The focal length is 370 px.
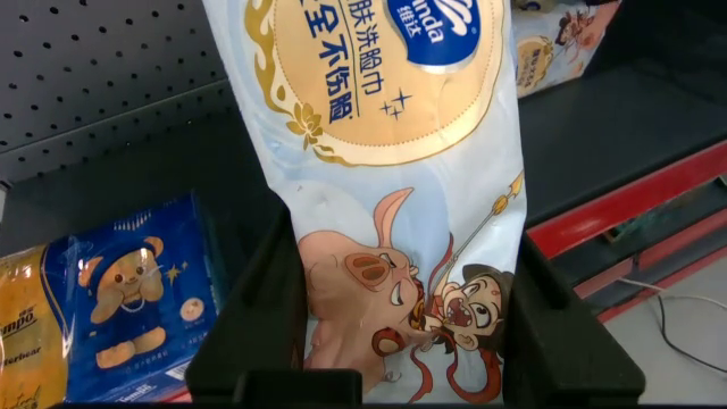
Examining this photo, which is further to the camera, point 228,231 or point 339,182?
point 228,231

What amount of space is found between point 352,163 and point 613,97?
45.2 centimetres

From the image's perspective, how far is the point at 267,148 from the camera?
0.10 metres

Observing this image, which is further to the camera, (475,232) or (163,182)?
(163,182)

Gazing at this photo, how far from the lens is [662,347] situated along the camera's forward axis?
43.85 inches

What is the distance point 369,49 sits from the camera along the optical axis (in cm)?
8.5

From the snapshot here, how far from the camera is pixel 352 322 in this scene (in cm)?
10.6

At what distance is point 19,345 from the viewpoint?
0.26m

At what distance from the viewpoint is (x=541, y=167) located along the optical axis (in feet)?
1.22

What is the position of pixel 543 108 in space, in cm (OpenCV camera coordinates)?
(20.7, -11.8, 41.7)

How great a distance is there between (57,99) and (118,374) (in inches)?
12.03

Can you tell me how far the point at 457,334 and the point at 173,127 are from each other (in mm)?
453

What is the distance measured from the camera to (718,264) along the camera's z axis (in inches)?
47.82

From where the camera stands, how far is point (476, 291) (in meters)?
0.10

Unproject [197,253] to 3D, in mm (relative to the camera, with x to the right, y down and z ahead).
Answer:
(-125, 31, 290)

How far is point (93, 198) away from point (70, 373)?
22.5cm

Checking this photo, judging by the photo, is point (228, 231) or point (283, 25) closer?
point (283, 25)

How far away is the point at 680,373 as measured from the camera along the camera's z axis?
3.532 ft

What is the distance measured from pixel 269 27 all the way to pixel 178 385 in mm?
258

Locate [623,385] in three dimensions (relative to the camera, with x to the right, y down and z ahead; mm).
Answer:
(52, 34, 73)

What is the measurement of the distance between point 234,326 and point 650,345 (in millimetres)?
1423
